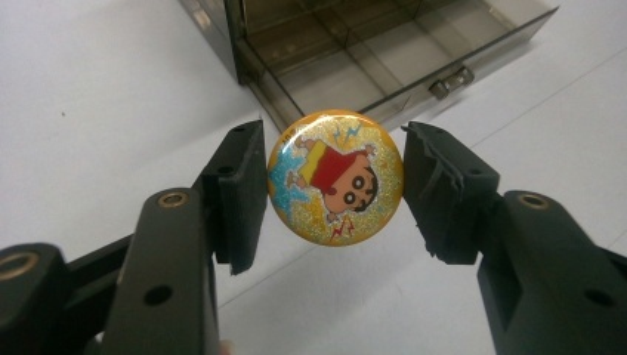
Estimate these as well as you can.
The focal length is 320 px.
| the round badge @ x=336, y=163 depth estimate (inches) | 3.7 |
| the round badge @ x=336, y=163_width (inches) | 1.6 |
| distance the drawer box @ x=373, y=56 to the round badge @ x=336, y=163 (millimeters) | 169 |
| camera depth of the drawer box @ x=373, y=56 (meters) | 0.237 |
